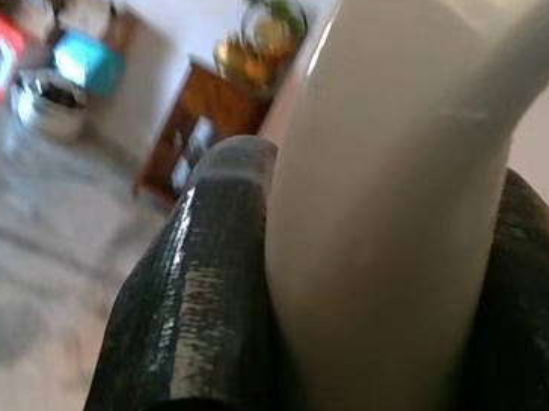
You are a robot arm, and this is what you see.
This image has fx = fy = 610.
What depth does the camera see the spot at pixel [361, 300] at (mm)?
about 57 mm

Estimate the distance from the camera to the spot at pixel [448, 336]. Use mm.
about 60 mm

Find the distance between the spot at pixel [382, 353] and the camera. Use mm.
about 59 mm

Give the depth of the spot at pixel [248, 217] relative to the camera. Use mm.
about 67 mm

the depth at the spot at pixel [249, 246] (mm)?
about 65 mm

